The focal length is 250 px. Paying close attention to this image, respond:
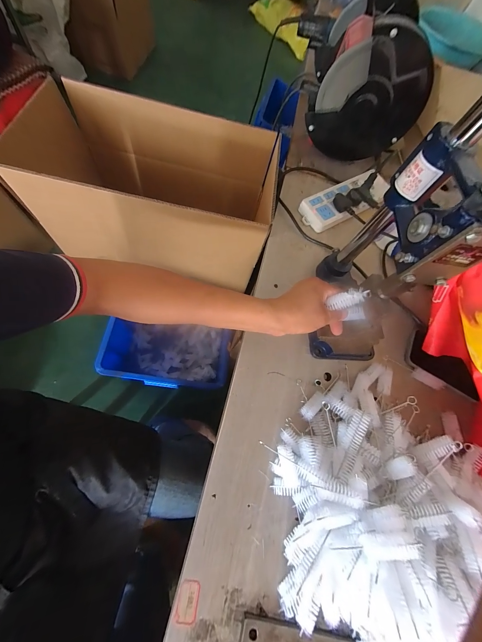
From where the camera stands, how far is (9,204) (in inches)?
31.67

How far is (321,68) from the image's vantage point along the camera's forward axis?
0.659m

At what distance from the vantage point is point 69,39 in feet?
4.509

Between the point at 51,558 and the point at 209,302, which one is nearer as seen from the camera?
the point at 209,302

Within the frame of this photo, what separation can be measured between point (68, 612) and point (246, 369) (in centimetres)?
45.1

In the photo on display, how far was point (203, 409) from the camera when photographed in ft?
3.297

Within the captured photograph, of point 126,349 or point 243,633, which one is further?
point 126,349

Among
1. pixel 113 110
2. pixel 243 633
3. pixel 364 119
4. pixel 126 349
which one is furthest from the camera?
pixel 126 349

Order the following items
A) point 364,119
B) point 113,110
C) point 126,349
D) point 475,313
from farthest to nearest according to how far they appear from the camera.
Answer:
point 126,349, point 113,110, point 364,119, point 475,313

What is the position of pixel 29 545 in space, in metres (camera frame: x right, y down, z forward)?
(-0.310, 0.326, 0.372)

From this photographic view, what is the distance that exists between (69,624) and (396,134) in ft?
3.511

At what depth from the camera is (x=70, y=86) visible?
21.59 inches

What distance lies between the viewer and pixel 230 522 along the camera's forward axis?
0.339 meters

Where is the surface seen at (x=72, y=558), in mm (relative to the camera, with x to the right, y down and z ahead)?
(-267, 372, 403)

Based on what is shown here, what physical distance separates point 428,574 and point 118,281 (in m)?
0.457

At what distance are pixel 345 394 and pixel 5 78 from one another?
130.4 cm

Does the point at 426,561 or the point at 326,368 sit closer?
the point at 426,561

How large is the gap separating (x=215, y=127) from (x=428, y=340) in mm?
653

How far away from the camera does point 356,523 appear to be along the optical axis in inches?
11.15

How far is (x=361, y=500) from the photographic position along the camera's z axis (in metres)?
0.286

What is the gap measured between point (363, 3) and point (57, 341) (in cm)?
136.5

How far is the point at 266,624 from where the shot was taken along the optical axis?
306 mm

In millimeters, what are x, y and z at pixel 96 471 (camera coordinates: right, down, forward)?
(-247, 254, 427)
